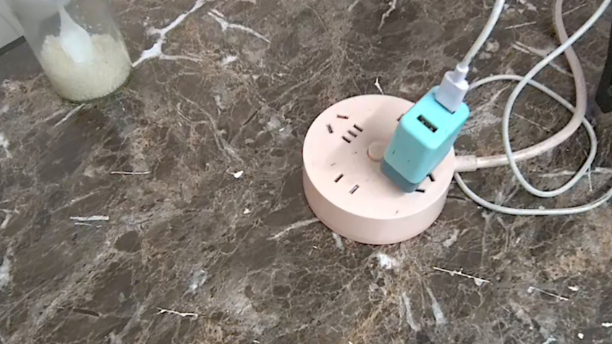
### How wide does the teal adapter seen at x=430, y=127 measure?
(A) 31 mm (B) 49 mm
A

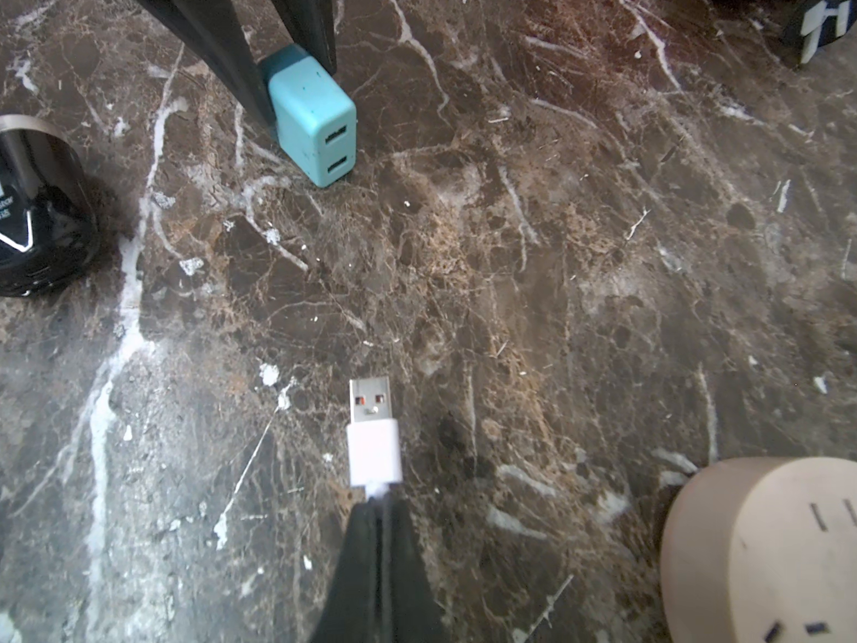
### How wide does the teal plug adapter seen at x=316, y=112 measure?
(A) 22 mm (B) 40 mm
B

